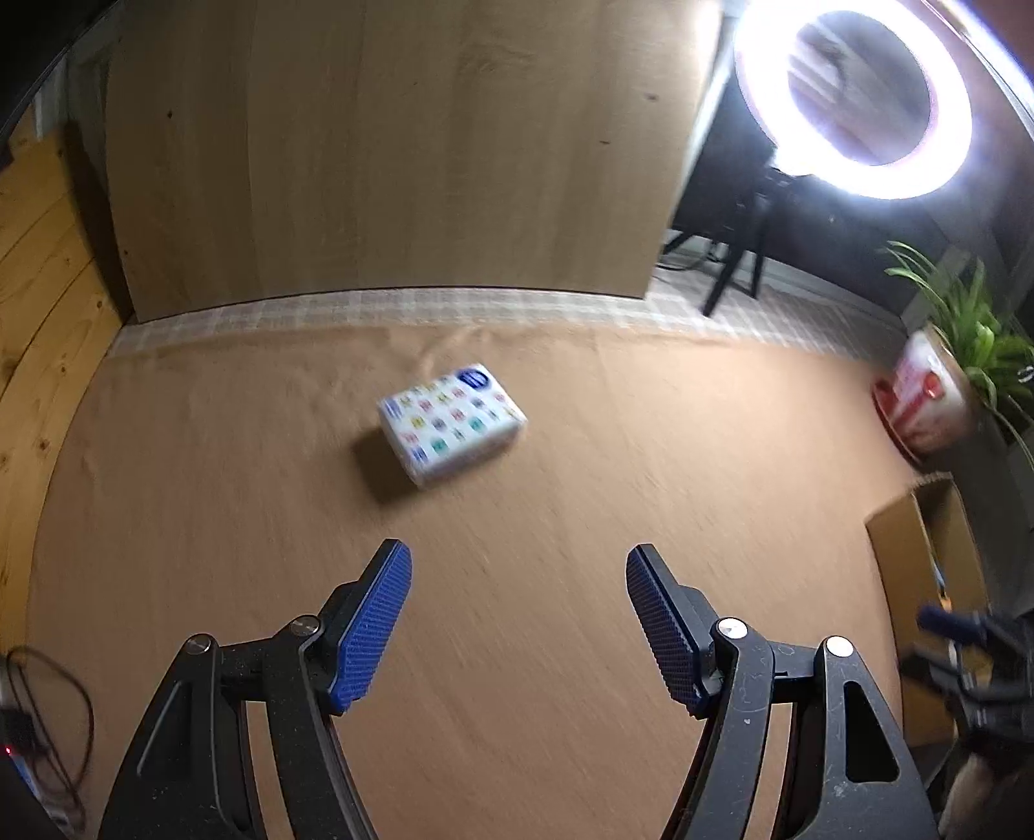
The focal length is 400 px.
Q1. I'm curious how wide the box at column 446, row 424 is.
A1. About 77mm across.

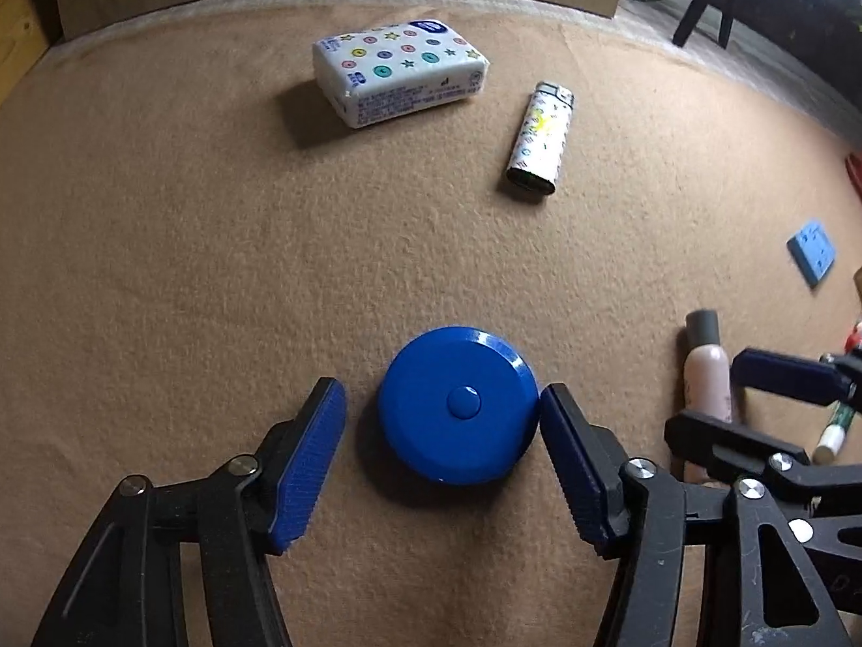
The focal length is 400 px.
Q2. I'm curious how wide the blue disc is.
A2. About 46mm across.

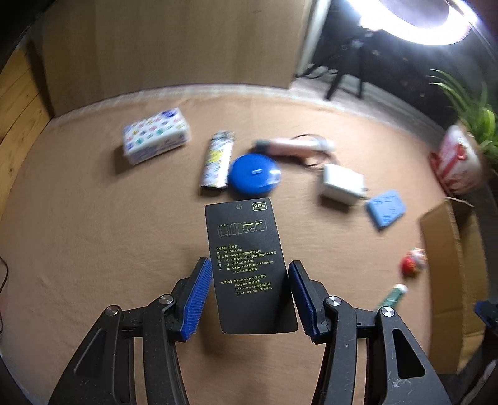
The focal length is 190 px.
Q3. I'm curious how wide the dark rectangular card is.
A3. About 49mm across.

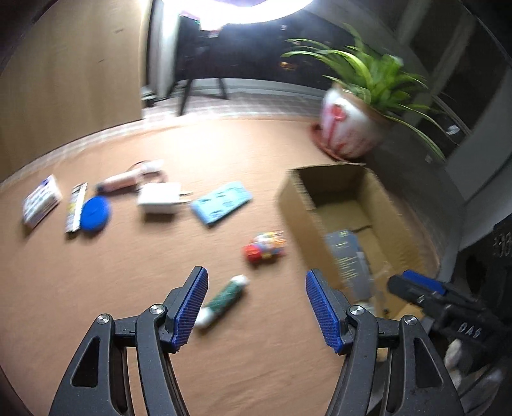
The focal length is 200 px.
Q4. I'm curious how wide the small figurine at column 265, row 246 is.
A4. About 32mm across.

